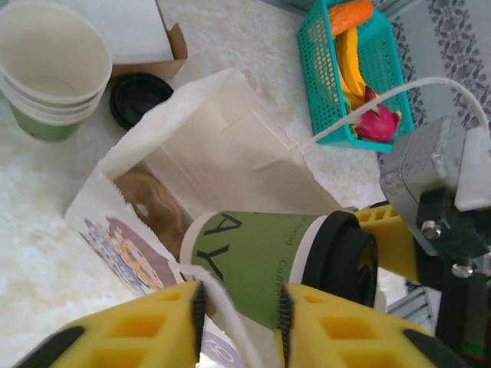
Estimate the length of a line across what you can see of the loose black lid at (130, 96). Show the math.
True span: about 8.2 cm
Edge pixels: (111, 112), (156, 76)
Span in the image = sqrt((156 - 111)^2 + (112 - 76)^2) = 58 px
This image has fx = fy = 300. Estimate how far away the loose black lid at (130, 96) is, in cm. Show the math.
Distance from the camera = focal length * true span / span in the image = 300 * 8.2 / 58 = 42.4 cm
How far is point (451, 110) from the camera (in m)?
0.702
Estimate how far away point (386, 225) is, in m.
0.196
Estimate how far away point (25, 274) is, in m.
0.331
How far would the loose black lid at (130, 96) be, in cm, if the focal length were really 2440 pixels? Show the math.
Distance from the camera = focal length * true span / span in the image = 2440 * 8.2 / 58 = 345.0 cm
